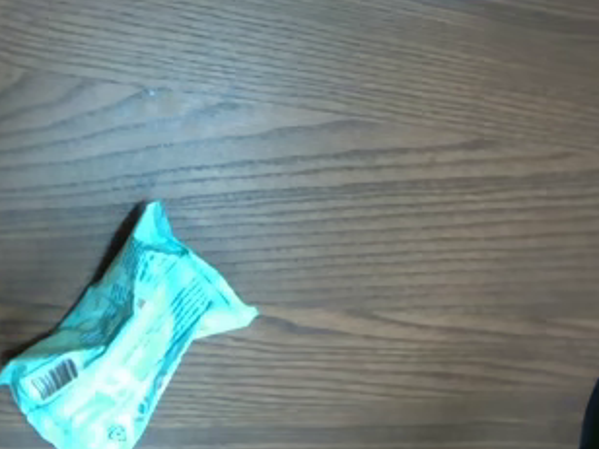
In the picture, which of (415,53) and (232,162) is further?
(415,53)

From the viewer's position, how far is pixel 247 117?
371 millimetres

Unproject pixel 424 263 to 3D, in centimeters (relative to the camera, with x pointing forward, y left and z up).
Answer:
(42.6, -8.1, -2.5)

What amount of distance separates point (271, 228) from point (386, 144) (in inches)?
3.71

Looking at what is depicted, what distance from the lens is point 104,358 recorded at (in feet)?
1.04

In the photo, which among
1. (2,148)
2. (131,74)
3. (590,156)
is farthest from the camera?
(590,156)

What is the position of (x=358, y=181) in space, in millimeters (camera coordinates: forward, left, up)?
(404, -36, 27)

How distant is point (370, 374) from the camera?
16.33 inches

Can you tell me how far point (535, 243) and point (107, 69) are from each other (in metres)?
0.31

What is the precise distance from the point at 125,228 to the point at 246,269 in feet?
0.25

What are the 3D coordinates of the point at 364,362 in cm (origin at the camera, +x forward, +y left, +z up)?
(41.3, -4.0, -8.7)

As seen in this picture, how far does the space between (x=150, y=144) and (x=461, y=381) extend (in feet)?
0.86

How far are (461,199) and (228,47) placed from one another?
187 mm

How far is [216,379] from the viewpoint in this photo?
0.37 m

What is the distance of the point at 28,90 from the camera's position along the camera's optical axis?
321 millimetres

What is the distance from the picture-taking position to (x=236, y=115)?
1.209 feet

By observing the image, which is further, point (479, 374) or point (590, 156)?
point (590, 156)

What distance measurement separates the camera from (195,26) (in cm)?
35.5

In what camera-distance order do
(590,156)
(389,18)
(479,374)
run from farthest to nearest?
(590,156) > (479,374) > (389,18)

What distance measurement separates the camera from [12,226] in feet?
1.06

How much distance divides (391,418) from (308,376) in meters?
0.07

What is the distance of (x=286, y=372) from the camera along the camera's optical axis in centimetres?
39.1
